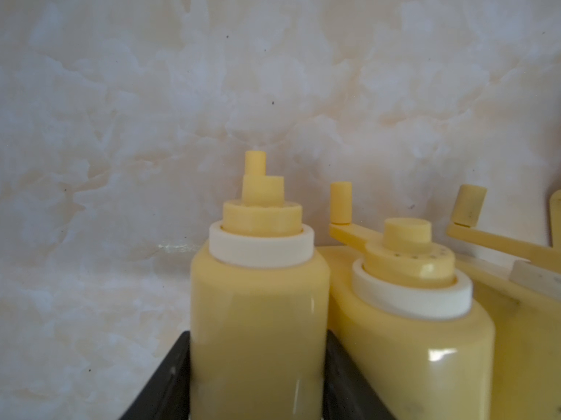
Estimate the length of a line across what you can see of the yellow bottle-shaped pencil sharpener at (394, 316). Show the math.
Physical size: about 4.3 cm
Endpoints: (347, 350), (459, 271)
Apparent size = sqrt((459 - 347)^2 + (350 - 271)^2) = 137 px
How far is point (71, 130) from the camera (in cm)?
13.9
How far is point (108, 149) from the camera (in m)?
0.140
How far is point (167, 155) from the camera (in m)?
0.141
